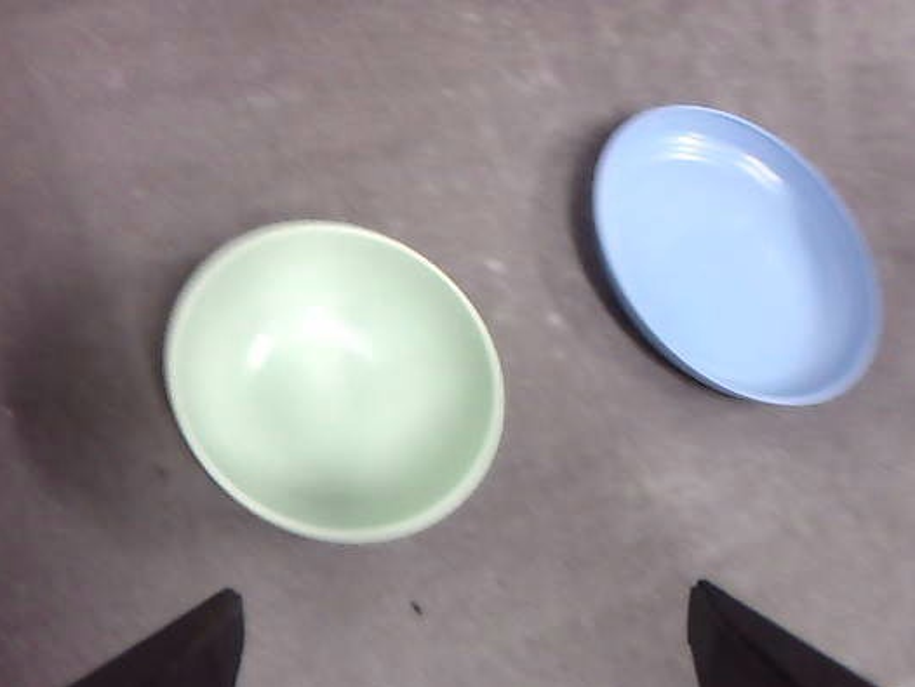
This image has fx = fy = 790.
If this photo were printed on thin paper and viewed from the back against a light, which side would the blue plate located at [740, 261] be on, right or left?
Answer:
Left
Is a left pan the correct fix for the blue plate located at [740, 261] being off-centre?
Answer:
No
